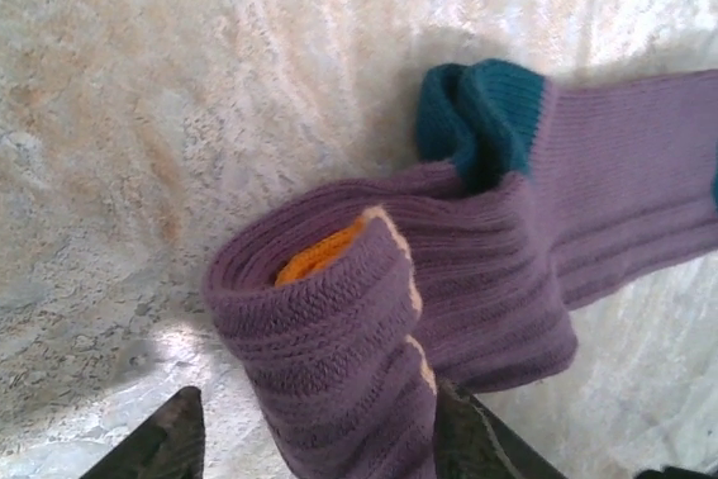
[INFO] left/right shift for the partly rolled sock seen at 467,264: Right: 3.8 cm.
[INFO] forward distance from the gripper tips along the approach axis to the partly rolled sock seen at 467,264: 4.1 cm.
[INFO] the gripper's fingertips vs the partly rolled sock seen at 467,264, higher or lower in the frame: Lower.
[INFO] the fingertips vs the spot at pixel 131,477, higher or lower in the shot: Higher.
